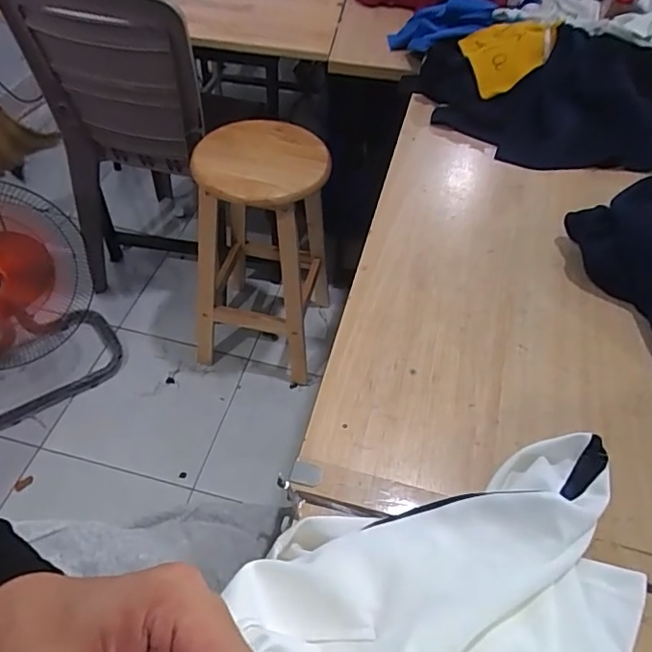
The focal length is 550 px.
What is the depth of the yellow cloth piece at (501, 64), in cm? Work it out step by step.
Opposite edges: (469, 63), (558, 25)
Real span ~ 16.4 cm
Span in pixels = sqrt((558 - 469)**2 + (63 - 25)**2) = 97 px
Distance from the camera = focal length * real span / span in pixels = 550 * 16.4 / 97 = 93.0 cm
